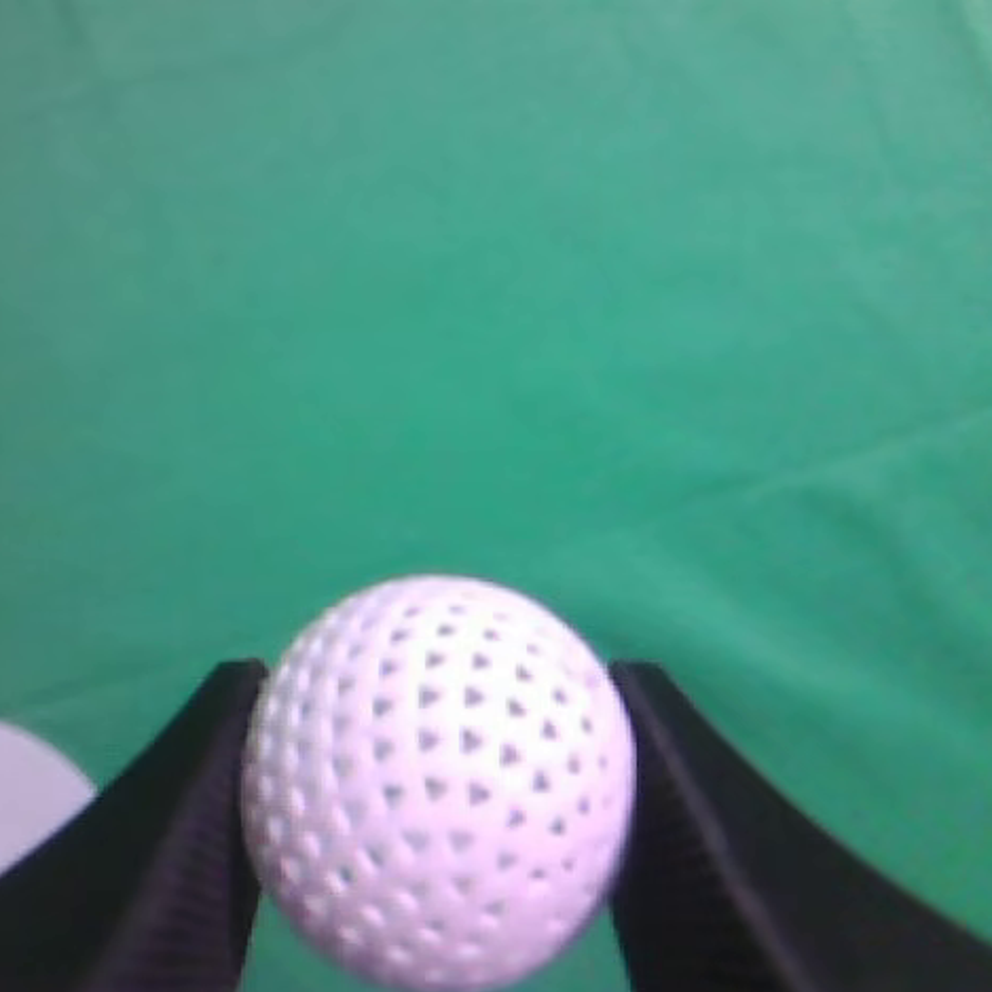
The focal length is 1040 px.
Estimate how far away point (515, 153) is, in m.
0.286
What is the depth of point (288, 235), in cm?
29.5
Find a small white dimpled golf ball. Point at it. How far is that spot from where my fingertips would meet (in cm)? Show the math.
Where the fingertips would meet: at (444, 744), depth ≈ 12.0 cm
Small white dimpled golf ball: at (441, 764), depth ≈ 9.0 cm
Forward = object depth - fingertip depth = 9.0 - 12.0 = -3.0 cm
Right of the fingertips ≈ -0.1 cm
Down from the fingertips ≈ -0.6 cm
Total distance = sqrt(forward^2 + right^2 + down^2) = sqrt((-3.0)^2 + (-0.1)^2 + (-0.6)^2) = 3.1 cm
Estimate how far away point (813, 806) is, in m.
0.284
